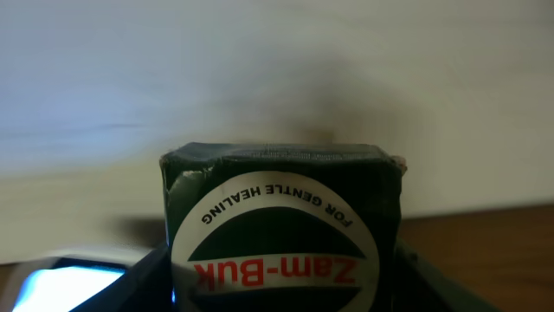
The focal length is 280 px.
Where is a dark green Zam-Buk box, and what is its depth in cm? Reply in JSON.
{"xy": [283, 211], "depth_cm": 7.2}
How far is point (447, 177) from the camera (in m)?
0.188
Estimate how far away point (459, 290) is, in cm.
6.0
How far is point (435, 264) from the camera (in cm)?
20.4
